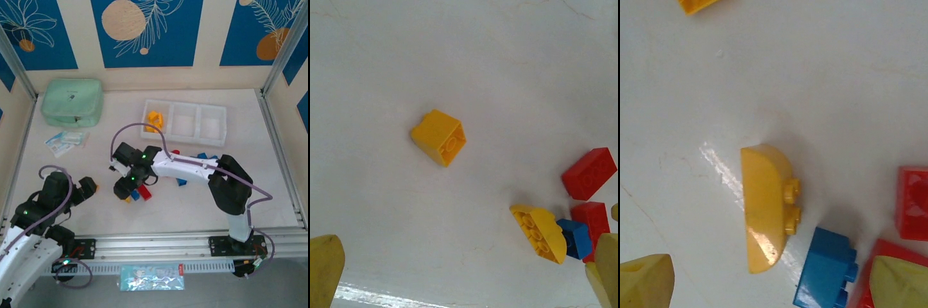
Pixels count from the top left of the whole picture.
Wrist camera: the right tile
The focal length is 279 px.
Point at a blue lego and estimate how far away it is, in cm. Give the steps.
Position in the image: (826, 272)
Opposite edges: (803, 266), (852, 282)
Size in the image = √((852 - 803)² + (282 - 266)²) = 52 px
Physical size ≈ 2.4 cm
Distance = focal length × physical size / size in the image = 279 × 2.4 / 52 = 12.9 cm
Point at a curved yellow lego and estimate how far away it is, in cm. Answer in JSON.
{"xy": [768, 208], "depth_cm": 13.1}
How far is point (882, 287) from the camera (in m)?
0.085
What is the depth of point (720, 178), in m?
0.171
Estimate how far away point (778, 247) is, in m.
0.133
